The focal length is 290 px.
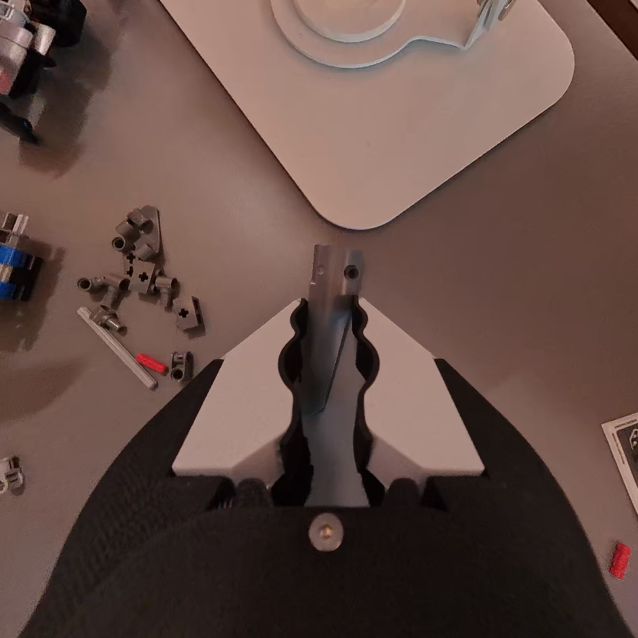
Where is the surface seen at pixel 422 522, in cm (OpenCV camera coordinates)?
(1.8, 3.5, 4.9)

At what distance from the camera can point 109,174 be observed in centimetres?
16.8

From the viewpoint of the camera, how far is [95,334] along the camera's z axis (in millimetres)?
159

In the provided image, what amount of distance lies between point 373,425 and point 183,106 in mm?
196

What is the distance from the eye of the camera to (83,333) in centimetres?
16.0

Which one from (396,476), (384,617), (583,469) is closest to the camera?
(384,617)

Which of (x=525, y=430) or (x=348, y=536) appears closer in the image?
(x=348, y=536)

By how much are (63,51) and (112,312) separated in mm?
152

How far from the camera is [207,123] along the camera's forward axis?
170 millimetres

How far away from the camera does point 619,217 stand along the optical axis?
0.155 metres

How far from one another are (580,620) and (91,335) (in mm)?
201

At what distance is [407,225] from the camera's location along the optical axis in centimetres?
16.0

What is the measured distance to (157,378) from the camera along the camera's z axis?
0.156 metres

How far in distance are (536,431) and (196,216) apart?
0.213 m

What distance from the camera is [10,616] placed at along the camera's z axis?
145 millimetres

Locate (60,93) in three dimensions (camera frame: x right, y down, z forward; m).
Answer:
(-0.143, -0.124, 0.174)

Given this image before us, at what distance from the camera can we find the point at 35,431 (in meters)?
0.155

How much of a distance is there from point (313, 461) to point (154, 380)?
0.091m

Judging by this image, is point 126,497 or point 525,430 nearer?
point 126,497

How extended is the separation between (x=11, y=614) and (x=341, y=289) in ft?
0.749

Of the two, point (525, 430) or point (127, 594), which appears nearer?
point (127, 594)

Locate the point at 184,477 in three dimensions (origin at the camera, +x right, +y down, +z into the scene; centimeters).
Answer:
(-2.8, 3.3, 6.1)

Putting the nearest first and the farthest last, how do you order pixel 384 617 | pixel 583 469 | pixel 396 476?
pixel 384 617
pixel 396 476
pixel 583 469
